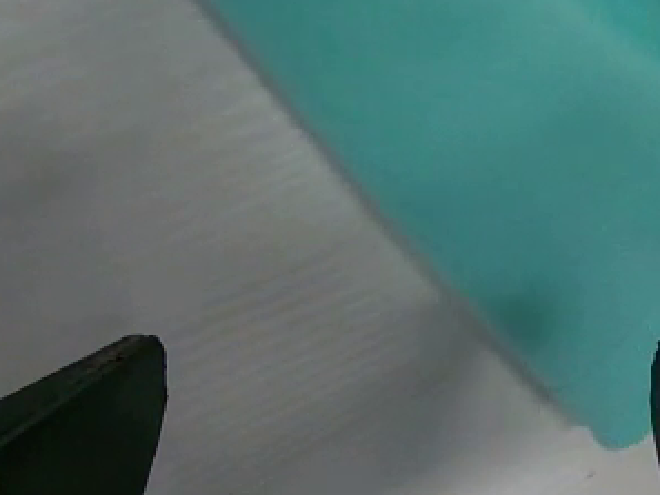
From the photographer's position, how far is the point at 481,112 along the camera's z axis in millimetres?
177

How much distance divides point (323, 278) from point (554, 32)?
69 mm

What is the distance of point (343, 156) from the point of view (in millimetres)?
174

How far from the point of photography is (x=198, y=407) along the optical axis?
0.187m

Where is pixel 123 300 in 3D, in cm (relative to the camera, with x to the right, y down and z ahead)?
(-3.9, 1.0, 17.2)

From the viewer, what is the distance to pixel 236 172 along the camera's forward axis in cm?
16.8

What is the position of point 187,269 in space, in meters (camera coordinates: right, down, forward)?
(-0.027, 0.004, 0.174)

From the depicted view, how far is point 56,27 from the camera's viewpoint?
14.9 centimetres

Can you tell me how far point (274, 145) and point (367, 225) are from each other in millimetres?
27

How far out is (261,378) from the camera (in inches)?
7.44

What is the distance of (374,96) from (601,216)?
64 millimetres

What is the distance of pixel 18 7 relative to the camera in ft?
0.481

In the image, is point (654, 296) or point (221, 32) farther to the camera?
point (654, 296)

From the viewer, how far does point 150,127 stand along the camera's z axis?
160 mm

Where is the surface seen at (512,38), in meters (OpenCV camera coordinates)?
(0.037, -0.042, 0.172)

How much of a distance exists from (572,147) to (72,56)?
10.2cm

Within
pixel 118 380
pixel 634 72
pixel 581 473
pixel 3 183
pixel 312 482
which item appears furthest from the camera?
pixel 581 473

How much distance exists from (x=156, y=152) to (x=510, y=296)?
0.086 metres

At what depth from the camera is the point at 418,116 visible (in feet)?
0.571

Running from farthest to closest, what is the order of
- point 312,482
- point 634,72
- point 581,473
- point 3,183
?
point 581,473
point 312,482
point 634,72
point 3,183

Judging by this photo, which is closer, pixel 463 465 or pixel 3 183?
pixel 3 183

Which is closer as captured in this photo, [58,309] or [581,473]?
[58,309]

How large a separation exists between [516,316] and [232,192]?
75 millimetres
